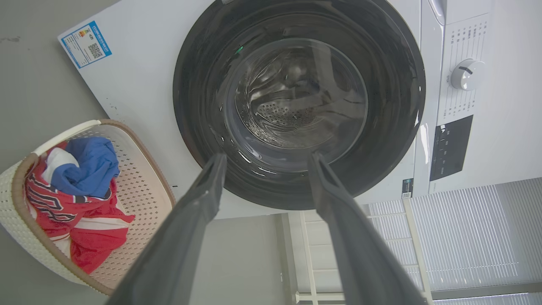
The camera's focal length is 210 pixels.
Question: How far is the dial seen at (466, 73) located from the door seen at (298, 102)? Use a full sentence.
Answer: The distance separating the dial seen at (466, 73) and the door seen at (298, 102) is roughly 32.5 cm.

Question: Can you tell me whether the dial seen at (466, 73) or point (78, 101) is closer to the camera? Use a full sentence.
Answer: Between the dial seen at (466, 73) and point (78, 101), the lens is nearest to the dial seen at (466, 73).

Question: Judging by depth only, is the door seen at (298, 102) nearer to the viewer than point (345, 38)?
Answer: Nope

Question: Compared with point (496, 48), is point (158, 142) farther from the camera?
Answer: Yep

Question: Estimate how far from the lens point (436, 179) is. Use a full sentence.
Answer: The distance from the camera to point (436, 179) is 51.3 cm.

